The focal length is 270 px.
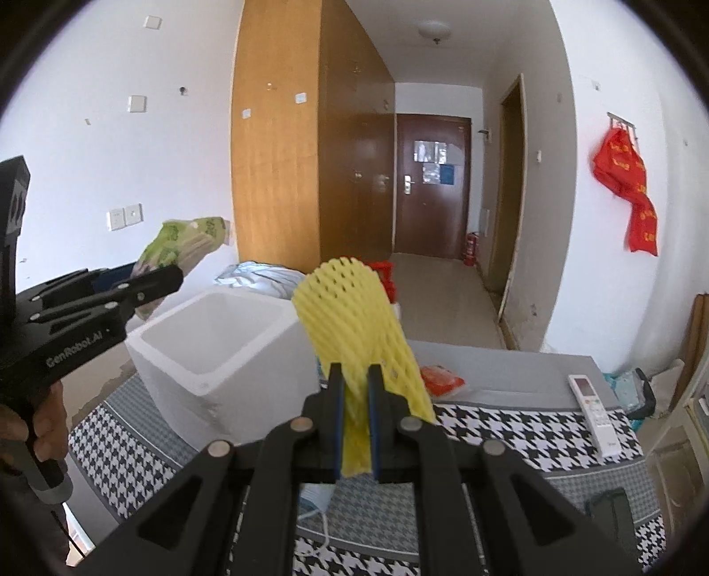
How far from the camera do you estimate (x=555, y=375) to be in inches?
15.75

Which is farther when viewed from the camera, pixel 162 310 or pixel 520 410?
pixel 162 310

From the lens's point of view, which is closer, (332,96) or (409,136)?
(332,96)

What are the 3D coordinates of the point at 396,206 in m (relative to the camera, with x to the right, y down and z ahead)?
(0.579, -1.326, 3.612)

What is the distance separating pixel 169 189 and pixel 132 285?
1.295 metres

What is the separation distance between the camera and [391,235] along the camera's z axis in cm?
368.5

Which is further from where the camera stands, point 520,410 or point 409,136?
point 409,136

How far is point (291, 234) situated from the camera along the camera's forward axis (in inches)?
57.77

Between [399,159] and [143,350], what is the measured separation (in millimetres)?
3785

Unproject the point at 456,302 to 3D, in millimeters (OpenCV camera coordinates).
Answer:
(950, 7, 2420)

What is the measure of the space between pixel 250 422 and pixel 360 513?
0.503ft

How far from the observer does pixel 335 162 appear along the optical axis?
4.826 ft

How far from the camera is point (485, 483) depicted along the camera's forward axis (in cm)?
5.1

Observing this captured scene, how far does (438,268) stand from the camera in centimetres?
327.8

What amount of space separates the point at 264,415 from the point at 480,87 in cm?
417.1

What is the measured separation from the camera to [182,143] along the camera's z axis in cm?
99.3

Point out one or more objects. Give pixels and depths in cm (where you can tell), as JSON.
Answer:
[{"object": "box", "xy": [212, 385], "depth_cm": 18.7}, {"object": "orange packet", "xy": [443, 380], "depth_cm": 38.7}, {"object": "yellow foam net sleeve", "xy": [354, 310]}, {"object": "houndstooth cloth", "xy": [509, 425], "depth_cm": 31.9}, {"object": "white remote", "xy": [594, 412]}]

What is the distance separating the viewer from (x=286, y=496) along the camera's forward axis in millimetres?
47
